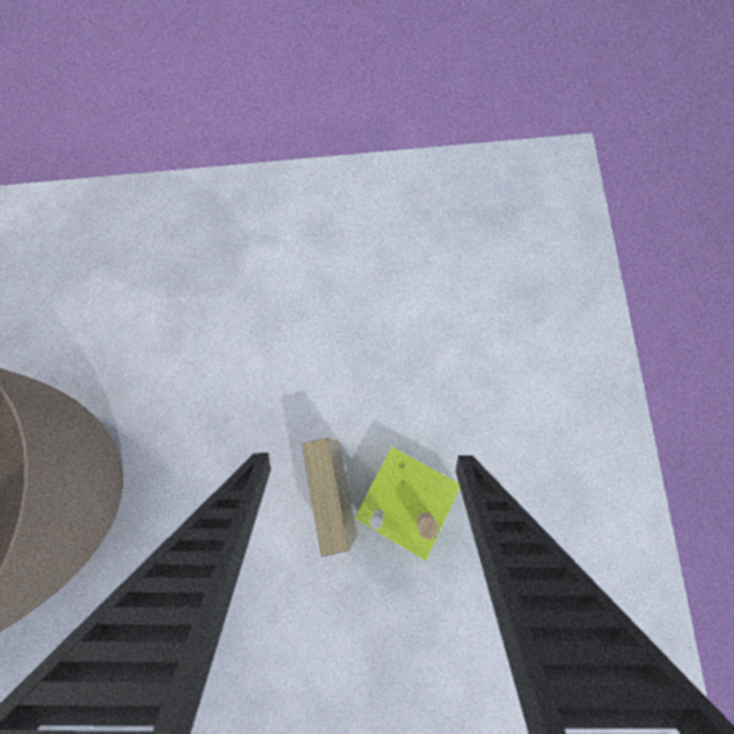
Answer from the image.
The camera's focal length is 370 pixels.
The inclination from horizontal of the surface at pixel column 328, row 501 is 0 deg.
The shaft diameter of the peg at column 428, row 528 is 0.6 inches.
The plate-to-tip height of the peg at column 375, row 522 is 1.7 inches.
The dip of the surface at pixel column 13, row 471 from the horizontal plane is 0 deg.
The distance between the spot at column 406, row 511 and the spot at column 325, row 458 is 3.1 inches.
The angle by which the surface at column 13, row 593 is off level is 89 deg.
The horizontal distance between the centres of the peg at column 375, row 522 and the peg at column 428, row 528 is 1.5 inches.
